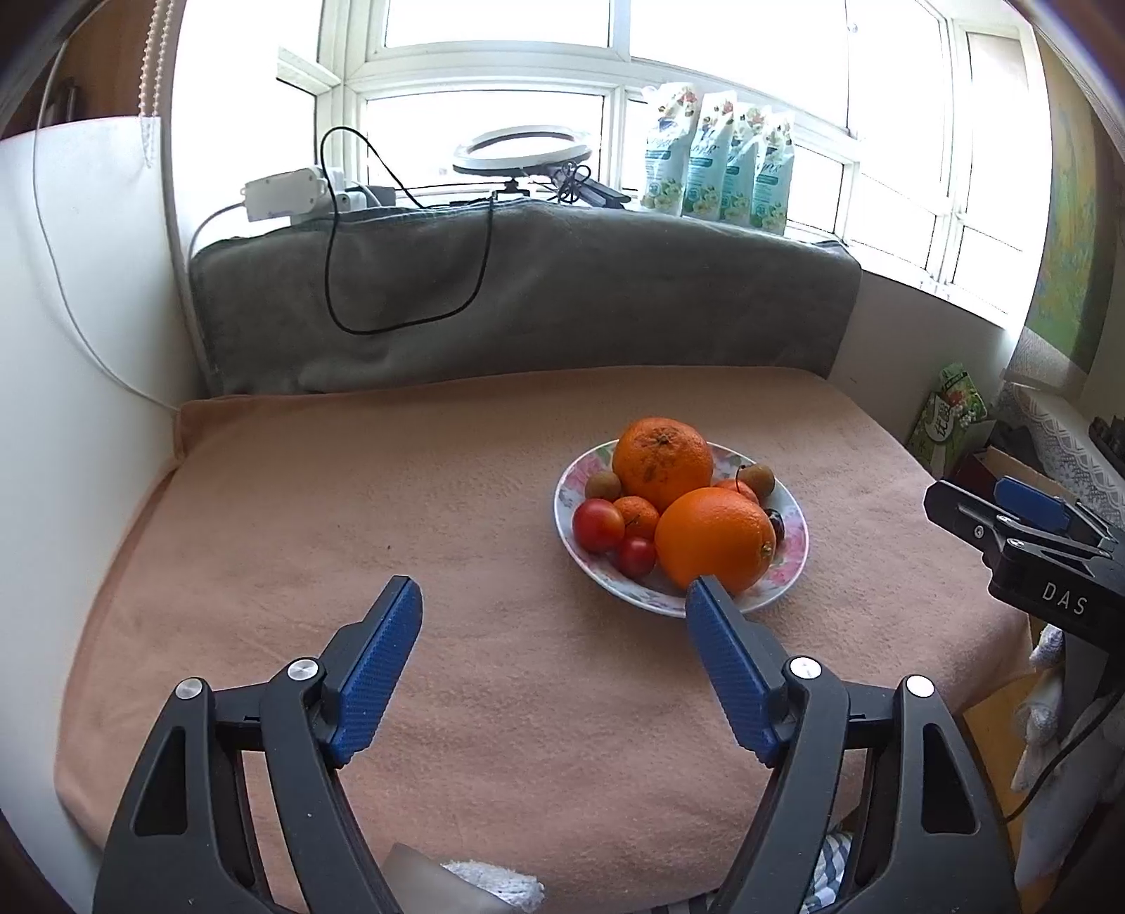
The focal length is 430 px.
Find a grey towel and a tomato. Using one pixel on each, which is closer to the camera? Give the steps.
Grey towel: at (580, 287), depth ≈ 40.2 cm
Tomato: at (599, 525), depth ≈ 25.0 cm
Depths: 25.0 < 40.2
Closer: tomato
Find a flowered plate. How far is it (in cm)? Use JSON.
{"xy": [654, 595], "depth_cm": 23.9}
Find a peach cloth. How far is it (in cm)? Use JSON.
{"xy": [556, 737], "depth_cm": 18.6}
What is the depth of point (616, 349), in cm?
46.2
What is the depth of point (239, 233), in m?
0.341
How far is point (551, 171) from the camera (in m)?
0.521
